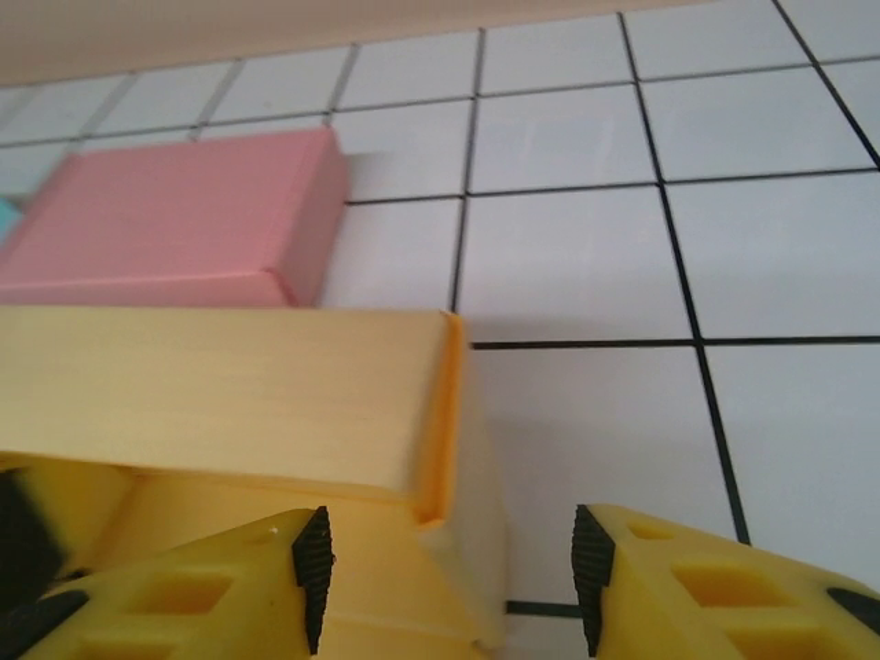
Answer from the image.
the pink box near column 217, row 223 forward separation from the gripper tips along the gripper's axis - 0.171 meters.
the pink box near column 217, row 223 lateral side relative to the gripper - Left.
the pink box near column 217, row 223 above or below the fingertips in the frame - Above.
